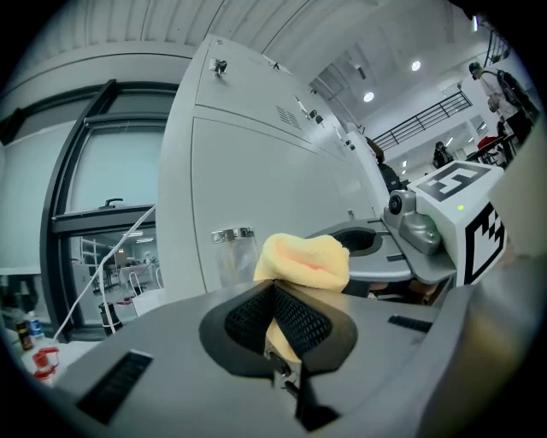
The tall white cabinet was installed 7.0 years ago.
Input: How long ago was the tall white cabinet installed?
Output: 7.0 years ago
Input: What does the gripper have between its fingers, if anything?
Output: It is holding or touching a soft, pale yellow item that looks like a cloth.
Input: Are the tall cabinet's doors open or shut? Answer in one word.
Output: Shut
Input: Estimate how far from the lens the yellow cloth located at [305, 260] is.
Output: 0.079 metres
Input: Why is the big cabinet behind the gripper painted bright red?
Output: It isn't red; it's white.
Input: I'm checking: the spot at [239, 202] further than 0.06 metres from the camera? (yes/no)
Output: Yes
